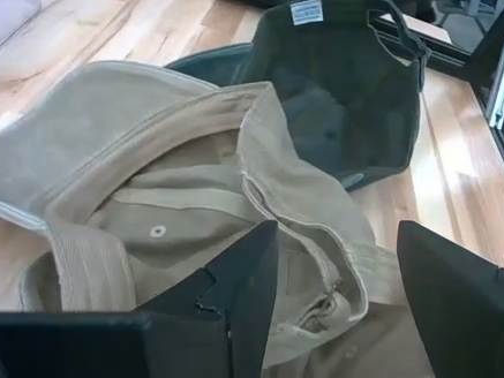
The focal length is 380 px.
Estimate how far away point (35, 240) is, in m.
0.23
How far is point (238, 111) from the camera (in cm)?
26.7
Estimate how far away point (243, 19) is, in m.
0.50
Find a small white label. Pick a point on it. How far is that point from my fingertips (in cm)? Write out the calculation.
Where the fingertips would meet: at (341, 239), depth ≈ 11.0 cm
Small white label: at (306, 9), depth ≈ 37.2 cm
Ahead = object depth − fingertip depth = 37.2 − 11.0 = 26.2 cm
Right of the fingertips ≈ -1.1 cm
Down from the fingertips ≈ -18.3 cm
Straight-line distance = √(ahead² + right² + down²) = √(26.2² + (-1.1)² + (-18.3)²) = 32.0 cm
